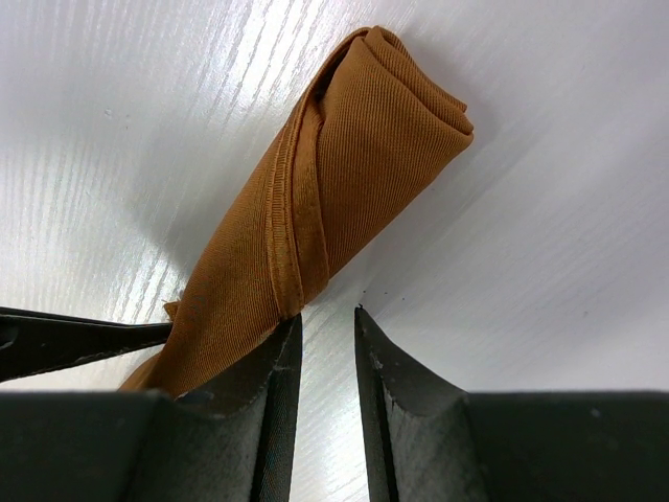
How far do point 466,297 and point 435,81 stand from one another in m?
0.070

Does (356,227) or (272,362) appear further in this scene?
(356,227)

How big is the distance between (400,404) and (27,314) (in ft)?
0.338

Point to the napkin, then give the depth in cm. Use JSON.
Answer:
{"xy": [346, 179], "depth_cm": 11.0}

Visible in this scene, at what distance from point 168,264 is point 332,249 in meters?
0.083

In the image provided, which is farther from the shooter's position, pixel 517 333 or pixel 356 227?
pixel 517 333

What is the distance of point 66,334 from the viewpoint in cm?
11.5

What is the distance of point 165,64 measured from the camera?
0.127 meters

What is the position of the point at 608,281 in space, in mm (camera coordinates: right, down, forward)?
(83, 9, 122)

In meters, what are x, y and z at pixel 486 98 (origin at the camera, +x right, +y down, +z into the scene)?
(0.041, -0.041, 0.108)

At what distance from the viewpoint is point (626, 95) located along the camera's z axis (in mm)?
99

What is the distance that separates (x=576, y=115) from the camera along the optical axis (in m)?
0.104

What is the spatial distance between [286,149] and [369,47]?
34mm

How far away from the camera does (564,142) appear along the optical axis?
4.23 inches

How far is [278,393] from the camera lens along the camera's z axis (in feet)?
0.285

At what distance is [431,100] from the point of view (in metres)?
0.103

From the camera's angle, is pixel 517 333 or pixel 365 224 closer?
pixel 365 224

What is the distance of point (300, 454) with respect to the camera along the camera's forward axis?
0.672 ft
